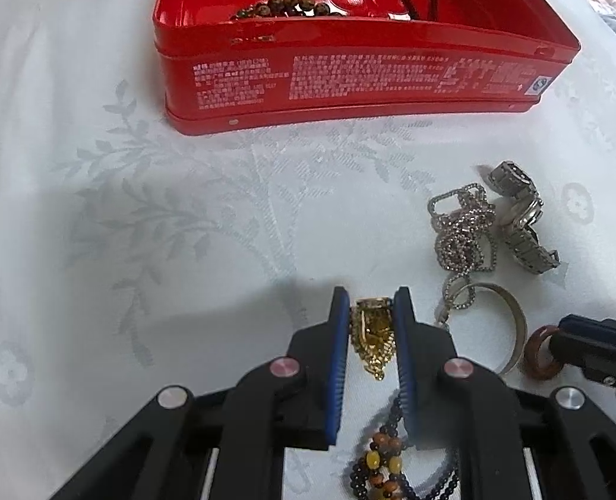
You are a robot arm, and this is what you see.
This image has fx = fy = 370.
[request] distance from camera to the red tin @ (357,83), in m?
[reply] Its depth is about 0.165 meters.
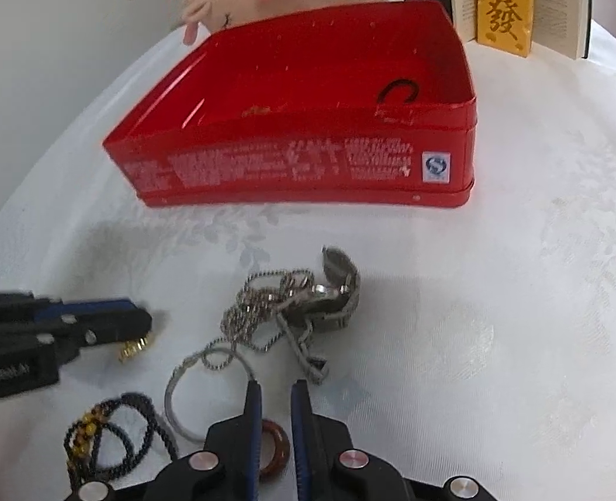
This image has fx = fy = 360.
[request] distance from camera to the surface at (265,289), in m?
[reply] Its depth is about 0.194 meters.
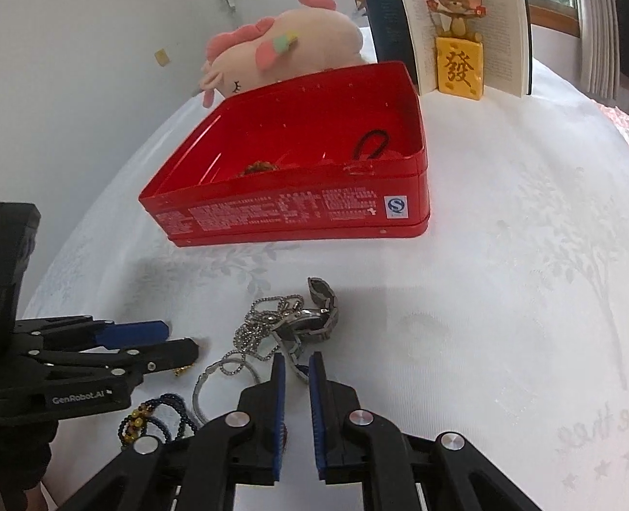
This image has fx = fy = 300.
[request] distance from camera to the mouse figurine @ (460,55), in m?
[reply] Its depth is about 0.307 meters.
